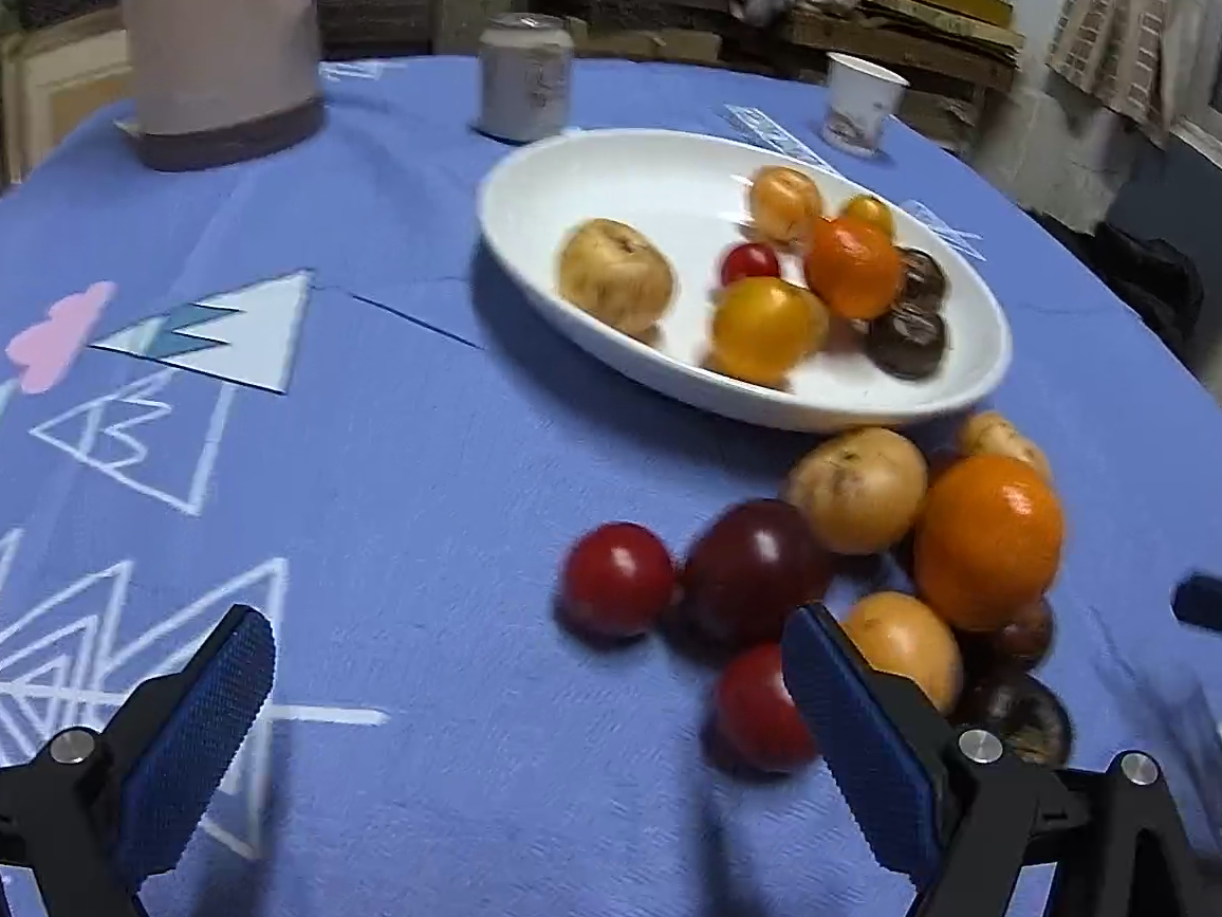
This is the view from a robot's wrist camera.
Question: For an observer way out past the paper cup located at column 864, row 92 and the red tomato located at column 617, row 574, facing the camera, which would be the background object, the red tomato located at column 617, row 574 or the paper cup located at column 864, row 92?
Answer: the red tomato

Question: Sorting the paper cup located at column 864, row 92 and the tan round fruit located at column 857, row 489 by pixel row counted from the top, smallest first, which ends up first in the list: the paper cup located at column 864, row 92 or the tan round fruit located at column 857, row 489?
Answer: the paper cup

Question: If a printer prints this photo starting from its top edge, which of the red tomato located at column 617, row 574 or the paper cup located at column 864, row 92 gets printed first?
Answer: the paper cup

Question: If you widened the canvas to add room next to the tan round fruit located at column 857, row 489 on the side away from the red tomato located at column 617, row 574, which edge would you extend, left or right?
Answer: right

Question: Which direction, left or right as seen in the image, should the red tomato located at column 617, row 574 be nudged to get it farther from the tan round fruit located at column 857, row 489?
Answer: left

